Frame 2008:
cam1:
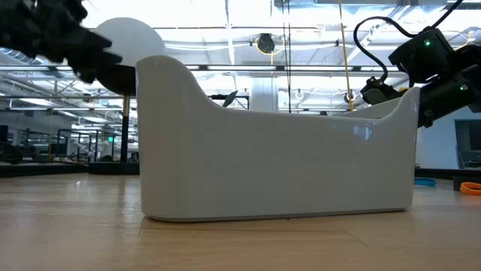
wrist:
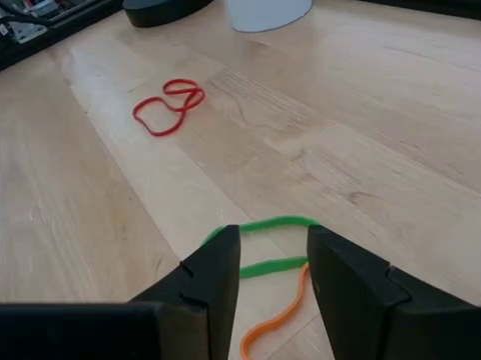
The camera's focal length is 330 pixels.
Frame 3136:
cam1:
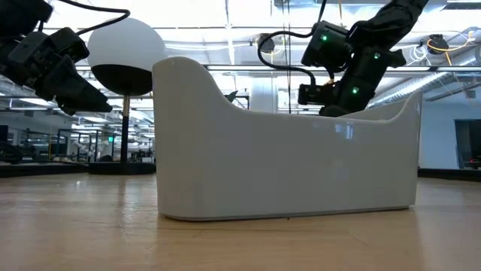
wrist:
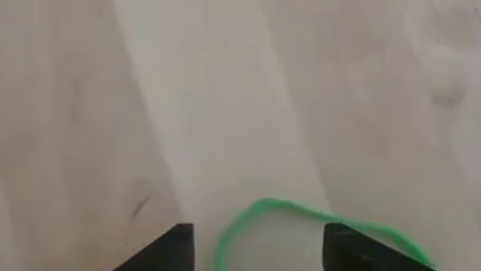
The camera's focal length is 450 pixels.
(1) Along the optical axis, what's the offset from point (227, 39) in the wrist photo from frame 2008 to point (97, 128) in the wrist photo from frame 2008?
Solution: -5.8 cm
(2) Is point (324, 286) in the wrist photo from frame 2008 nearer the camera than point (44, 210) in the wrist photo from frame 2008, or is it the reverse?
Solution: point (324, 286) in the wrist photo from frame 2008
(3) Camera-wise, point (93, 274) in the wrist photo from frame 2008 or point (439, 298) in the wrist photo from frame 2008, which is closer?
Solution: point (439, 298) in the wrist photo from frame 2008
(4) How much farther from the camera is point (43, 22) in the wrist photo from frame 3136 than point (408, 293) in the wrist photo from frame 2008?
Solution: 8.0 cm
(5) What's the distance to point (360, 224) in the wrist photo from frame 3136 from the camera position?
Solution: 14.7 cm
